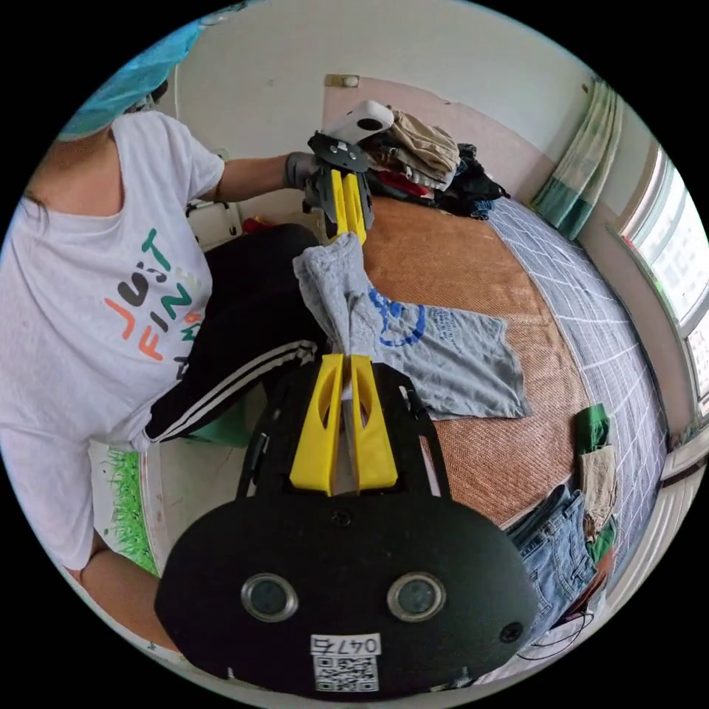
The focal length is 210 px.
Operator: quick q: point (429, 217) farther from cam than point (404, 461)?
a: Yes
b: No
Robot: a
Operator: Tell me the distance between point (515, 376) and point (404, 461).
a: 0.51 m
b: 1.48 m
c: 0.87 m
d: 0.30 m
Robot: a
Operator: How far into the scene is point (515, 376), counting from the camera?
a: 0.41 m
b: 1.44 m
c: 0.22 m
d: 0.77 m
Robot: a
